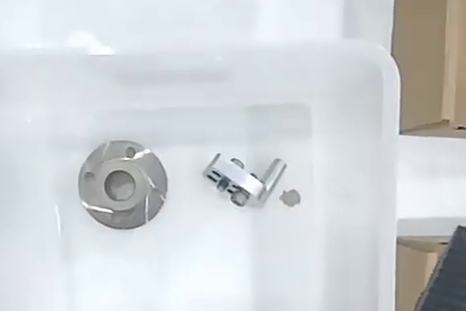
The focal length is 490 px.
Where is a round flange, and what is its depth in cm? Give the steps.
Pixel: (120, 179)
Edges: (122, 140), (122, 229)
Span in pixels = 229 - 140 = 89 px
Real span: about 5.5 cm
Distance = focal length * real span / span in pixels = 490 * 5.5 / 89 = 30.3 cm
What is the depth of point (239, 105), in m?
0.31
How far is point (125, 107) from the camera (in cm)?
30.4
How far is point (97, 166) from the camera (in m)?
0.29
